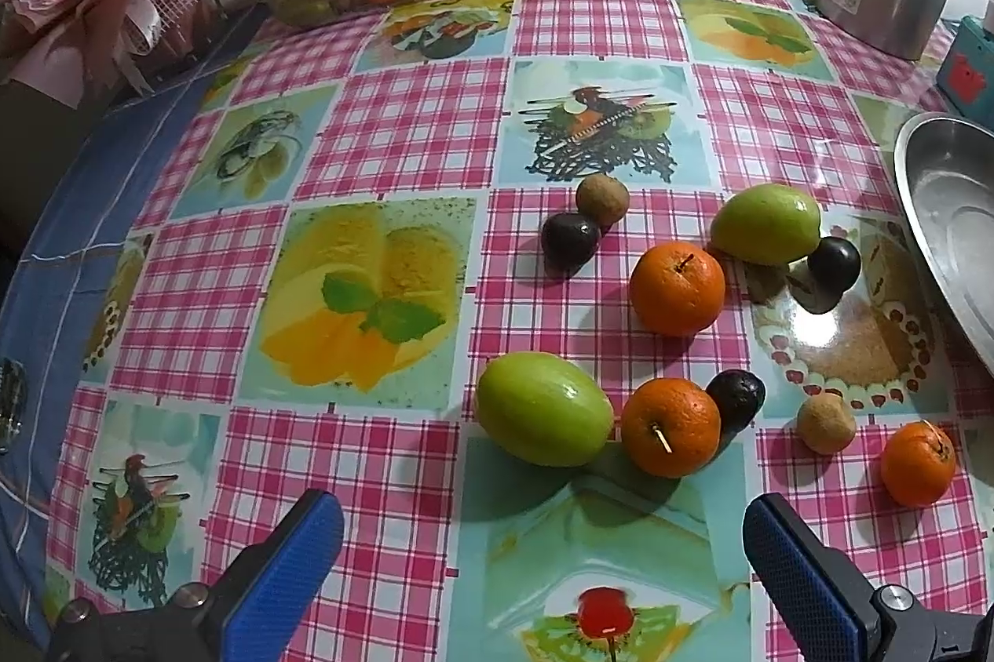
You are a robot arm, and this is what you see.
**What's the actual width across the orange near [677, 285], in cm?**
around 3.8 cm

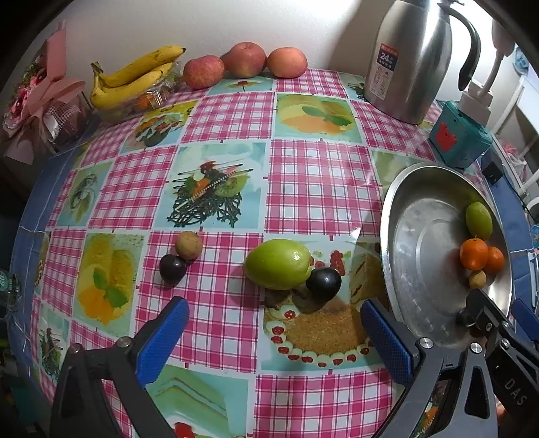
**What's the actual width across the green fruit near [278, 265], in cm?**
around 4.9 cm

